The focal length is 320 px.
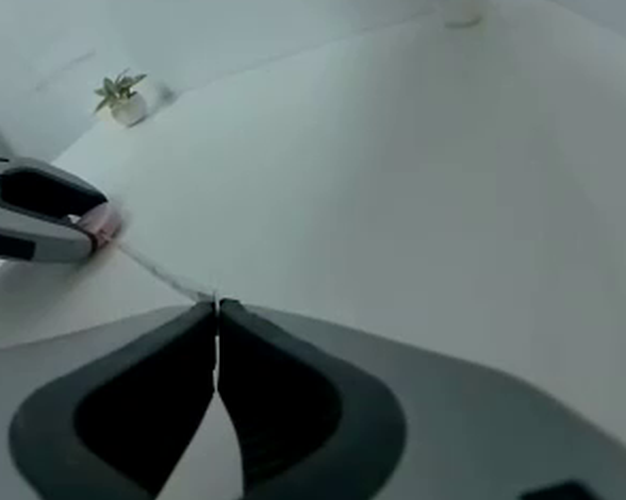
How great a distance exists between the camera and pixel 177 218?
22.9 centimetres

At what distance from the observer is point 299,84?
333 mm

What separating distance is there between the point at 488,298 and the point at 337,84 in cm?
25.3

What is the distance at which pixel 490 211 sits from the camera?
156 mm

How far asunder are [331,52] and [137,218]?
1.034ft

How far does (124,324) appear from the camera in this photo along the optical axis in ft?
0.554

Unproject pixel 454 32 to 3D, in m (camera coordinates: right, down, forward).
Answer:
(0.168, -0.218, 0.297)

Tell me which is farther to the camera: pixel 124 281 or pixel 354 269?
pixel 124 281

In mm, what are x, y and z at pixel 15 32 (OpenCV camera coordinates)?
(-605, -415, 371)

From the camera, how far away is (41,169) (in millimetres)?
206

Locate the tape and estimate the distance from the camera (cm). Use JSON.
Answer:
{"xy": [158, 273], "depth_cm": 19.4}

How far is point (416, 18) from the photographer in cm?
35.6

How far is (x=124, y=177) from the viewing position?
1.011 ft

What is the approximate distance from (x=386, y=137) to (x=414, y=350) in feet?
0.459

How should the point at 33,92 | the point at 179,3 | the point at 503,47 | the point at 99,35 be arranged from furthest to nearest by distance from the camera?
the point at 33,92 → the point at 99,35 → the point at 179,3 → the point at 503,47

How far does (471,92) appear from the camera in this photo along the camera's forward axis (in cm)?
22.1

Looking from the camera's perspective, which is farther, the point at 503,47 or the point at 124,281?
the point at 503,47

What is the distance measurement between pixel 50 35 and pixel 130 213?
0.513m
